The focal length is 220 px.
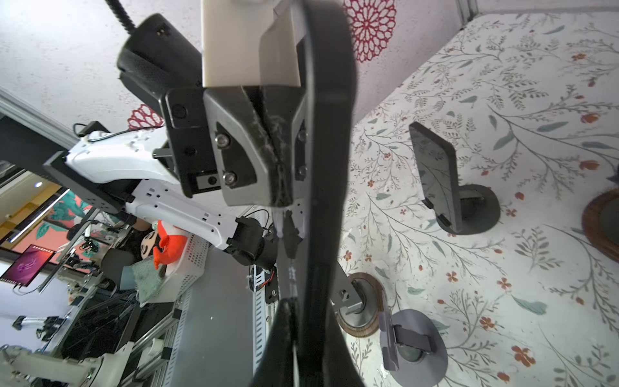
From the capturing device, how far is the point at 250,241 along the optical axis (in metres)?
0.482

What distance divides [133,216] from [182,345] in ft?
1.497

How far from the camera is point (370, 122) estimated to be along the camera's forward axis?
616 mm

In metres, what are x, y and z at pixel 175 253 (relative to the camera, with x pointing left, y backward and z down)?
(0.447, -0.728, 0.208)

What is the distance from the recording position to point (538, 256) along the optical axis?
0.257m

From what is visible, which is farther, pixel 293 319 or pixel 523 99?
pixel 523 99

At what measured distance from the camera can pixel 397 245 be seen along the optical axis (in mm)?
377

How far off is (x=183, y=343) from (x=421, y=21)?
1.132 metres

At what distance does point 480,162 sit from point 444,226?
121 mm

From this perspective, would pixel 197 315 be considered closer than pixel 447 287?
No

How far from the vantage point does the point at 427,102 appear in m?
0.512

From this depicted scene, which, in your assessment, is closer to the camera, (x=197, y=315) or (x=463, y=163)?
(x=463, y=163)

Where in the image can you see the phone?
(329, 134)

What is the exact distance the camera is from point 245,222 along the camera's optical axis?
49.1cm

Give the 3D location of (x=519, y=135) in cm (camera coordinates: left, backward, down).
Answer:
(-33.5, -34.0, -7.6)

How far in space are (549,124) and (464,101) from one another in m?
0.150

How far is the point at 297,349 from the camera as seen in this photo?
0.223ft

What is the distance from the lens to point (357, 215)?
0.472 m
